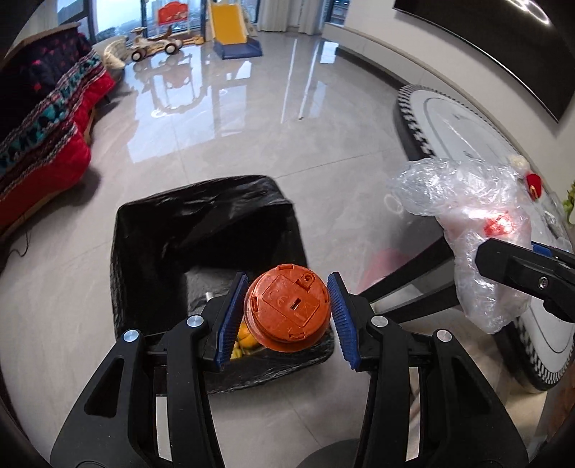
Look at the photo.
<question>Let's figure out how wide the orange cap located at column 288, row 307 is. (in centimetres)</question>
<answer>Best guess: 3.7 centimetres.</answer>
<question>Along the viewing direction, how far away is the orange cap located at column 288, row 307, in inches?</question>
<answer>I'd say 3.5 inches.</answer>
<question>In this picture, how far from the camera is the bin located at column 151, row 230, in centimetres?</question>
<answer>Close to 39.0 centimetres.</answer>
